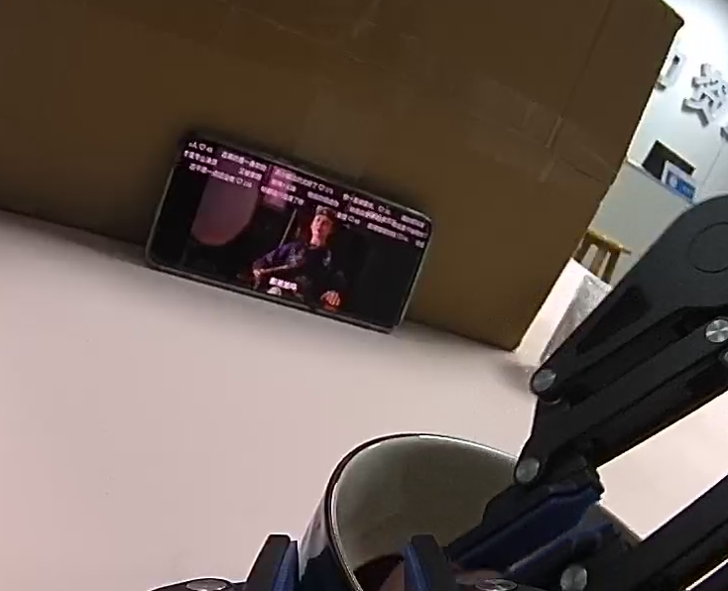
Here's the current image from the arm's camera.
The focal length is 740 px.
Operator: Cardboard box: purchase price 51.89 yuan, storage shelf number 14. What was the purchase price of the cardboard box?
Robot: 51.89 yuan
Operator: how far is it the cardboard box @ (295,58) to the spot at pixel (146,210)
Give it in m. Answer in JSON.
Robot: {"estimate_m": 0.130}
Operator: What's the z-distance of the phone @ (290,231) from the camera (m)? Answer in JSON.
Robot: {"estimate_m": 0.454}
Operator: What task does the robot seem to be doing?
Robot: It seems to be reaching for or handling a cup on the table.
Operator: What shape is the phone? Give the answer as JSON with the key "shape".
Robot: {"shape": "rectangle"}
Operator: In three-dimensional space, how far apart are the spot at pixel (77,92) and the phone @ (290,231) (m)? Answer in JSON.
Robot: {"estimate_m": 0.156}
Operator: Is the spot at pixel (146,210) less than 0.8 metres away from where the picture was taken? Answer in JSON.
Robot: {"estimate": true}
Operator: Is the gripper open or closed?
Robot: The gripper is open, with its two fingertips apart.
